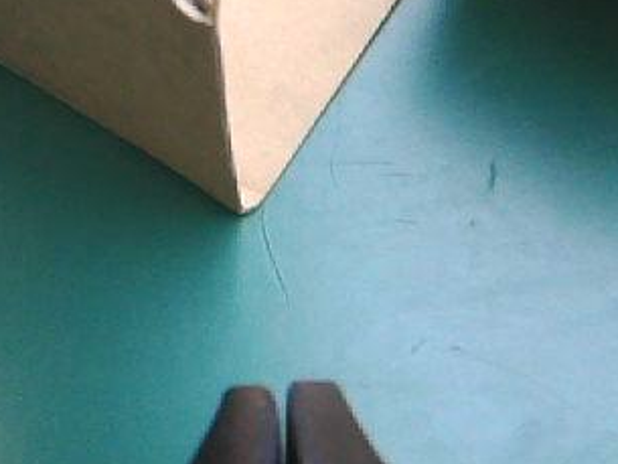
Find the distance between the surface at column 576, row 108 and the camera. 23.9 cm
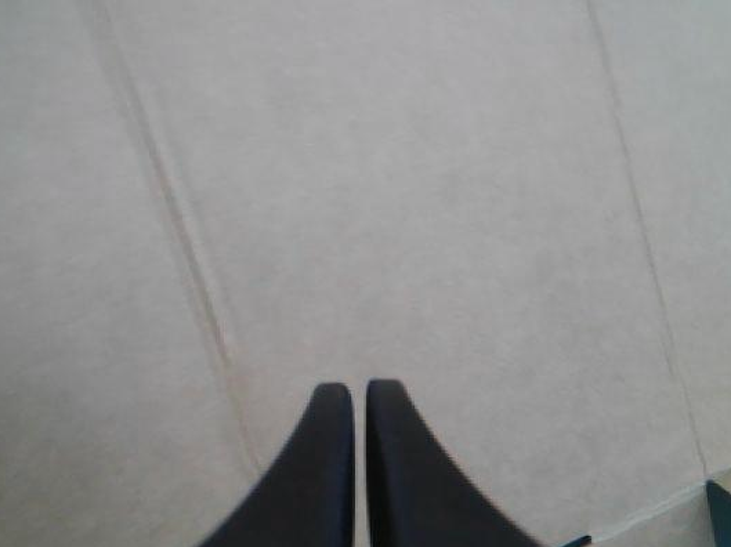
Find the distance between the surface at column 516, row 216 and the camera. 26.5 cm
